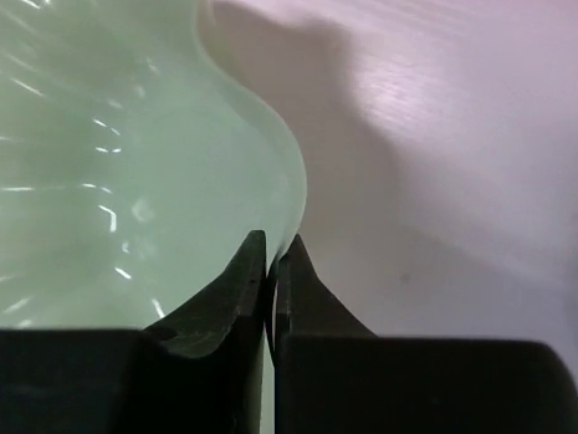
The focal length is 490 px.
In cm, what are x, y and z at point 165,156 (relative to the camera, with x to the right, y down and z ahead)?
(-6.0, -3.0, 23.6)

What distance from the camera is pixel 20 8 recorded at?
8.18 inches

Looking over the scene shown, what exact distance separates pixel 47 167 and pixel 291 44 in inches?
5.17

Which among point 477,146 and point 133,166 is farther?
point 133,166

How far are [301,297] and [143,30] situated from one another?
0.172 meters

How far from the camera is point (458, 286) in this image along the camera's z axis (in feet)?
0.698

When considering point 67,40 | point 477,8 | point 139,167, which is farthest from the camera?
point 139,167

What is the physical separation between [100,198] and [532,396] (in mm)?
242

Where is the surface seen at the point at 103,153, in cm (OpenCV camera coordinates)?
(-9.2, -3.2, 24.1)

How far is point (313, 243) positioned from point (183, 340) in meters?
0.161

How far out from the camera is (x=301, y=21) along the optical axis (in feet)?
0.711

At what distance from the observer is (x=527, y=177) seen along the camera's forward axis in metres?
0.196

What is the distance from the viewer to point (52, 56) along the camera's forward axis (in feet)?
0.718

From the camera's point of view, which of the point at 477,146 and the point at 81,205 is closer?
the point at 477,146

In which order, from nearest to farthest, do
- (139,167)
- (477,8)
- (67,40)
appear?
(477,8) < (67,40) < (139,167)

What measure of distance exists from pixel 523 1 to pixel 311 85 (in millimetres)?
94

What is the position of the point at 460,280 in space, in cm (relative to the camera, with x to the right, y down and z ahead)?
(7.4, 2.7, 21.2)

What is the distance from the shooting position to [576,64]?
0.604 feet

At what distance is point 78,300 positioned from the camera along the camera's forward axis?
0.794ft

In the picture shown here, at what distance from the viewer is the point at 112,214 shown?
248mm

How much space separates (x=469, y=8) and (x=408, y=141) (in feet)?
0.196

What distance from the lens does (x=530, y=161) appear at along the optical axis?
19.5 cm
